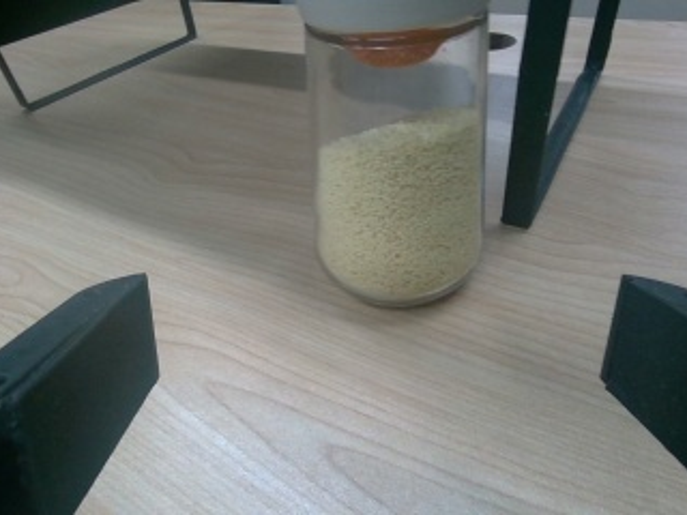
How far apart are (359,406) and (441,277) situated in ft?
0.173

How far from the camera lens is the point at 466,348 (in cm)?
16.3

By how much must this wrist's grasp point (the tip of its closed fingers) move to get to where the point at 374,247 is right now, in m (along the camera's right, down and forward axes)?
(0.004, -0.012, 0.046)

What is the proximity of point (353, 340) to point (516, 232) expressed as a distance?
92 mm

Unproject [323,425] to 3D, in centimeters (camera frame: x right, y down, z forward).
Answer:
(-0.6, 5.3, 14.5)

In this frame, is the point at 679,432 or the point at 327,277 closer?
the point at 679,432

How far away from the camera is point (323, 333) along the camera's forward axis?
173 millimetres

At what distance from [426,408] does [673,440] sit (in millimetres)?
76

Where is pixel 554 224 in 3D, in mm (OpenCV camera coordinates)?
(95, -15, 211)

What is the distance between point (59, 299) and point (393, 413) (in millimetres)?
152

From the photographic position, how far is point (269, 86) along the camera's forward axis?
36.6cm

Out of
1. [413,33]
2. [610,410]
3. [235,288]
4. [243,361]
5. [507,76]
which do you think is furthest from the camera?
[507,76]

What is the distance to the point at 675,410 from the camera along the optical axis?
0.256 ft

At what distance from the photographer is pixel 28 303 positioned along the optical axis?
0.198m

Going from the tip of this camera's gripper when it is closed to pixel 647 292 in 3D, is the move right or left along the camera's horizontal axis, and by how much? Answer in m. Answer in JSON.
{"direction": "right", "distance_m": 0.046}

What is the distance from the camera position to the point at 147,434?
0.147 meters

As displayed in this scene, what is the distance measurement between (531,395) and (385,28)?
0.116 metres

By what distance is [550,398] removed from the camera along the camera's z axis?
0.481ft

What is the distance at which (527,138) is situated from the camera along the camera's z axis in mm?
180

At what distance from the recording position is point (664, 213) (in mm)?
210

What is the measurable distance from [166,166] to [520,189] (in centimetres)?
20.2

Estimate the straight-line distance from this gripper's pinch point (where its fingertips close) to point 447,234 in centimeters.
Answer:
5.4

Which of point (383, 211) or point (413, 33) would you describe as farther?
point (383, 211)

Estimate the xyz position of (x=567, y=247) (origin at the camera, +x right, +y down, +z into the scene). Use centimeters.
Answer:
(9.5, -0.4, 19.8)

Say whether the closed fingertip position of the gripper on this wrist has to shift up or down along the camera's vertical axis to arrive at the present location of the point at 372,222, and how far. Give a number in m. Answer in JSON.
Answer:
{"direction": "up", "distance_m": 0.020}

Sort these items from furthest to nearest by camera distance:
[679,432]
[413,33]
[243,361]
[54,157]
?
1. [54,157]
2. [243,361]
3. [413,33]
4. [679,432]

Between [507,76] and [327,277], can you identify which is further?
[507,76]
